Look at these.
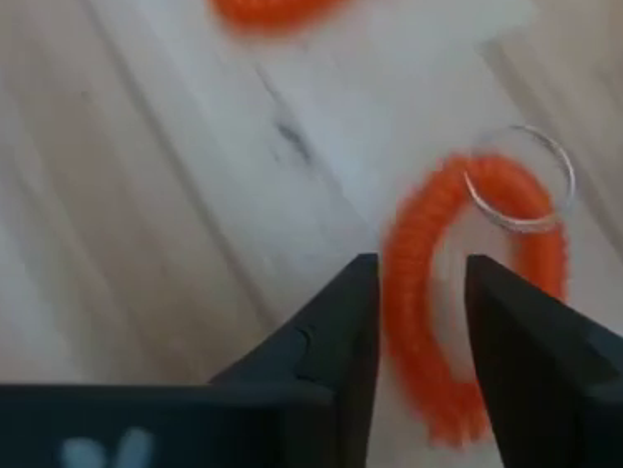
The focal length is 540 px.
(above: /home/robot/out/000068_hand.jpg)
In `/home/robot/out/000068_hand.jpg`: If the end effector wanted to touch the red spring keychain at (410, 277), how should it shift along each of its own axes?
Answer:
3mm left, 0mm down and 1mm back
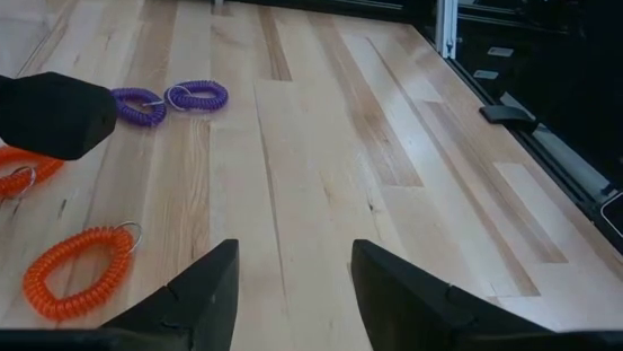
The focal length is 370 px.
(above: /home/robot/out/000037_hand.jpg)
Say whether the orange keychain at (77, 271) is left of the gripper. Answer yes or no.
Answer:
yes
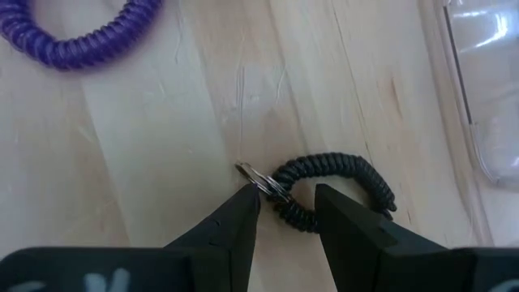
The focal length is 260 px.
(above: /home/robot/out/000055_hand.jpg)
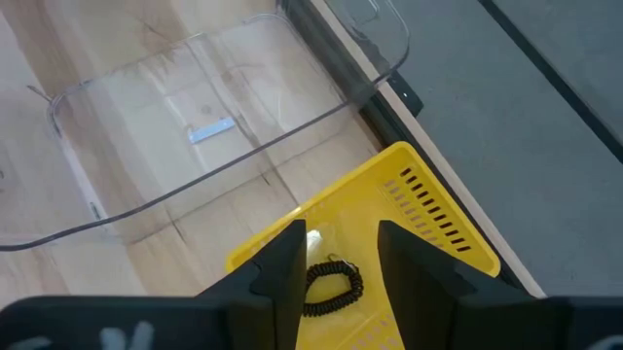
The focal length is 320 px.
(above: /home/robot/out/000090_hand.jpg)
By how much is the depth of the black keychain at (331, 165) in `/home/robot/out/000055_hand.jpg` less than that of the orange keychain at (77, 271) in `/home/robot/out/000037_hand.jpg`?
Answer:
101mm
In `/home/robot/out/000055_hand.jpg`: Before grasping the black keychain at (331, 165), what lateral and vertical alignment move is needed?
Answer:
19mm right and 11mm up
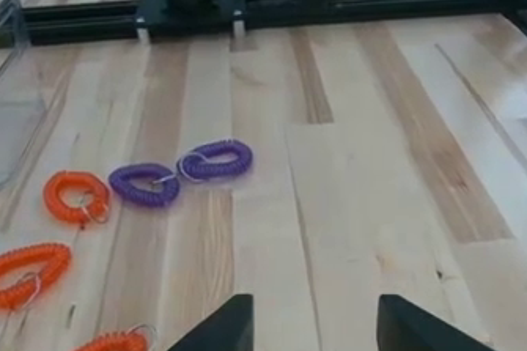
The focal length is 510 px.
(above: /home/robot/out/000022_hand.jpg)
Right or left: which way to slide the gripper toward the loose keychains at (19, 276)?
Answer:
left
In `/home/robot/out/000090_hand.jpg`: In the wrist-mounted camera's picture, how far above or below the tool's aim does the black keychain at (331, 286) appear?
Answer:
109mm down
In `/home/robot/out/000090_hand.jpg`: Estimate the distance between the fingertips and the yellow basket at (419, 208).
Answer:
around 156mm
